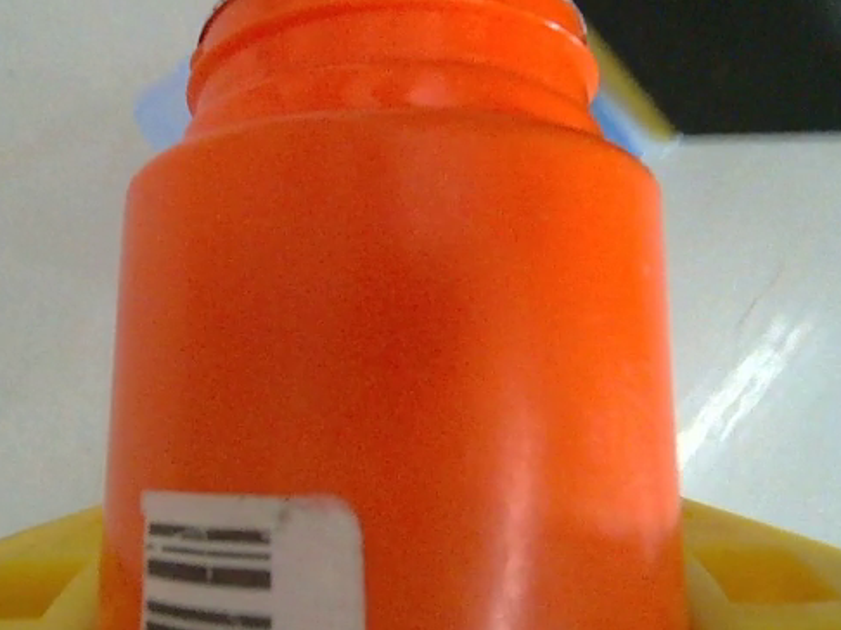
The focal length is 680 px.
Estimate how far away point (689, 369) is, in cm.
16.7
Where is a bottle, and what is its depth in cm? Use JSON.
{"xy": [397, 369], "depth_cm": 5.1}
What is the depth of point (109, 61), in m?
0.167
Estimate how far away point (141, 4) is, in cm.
16.9
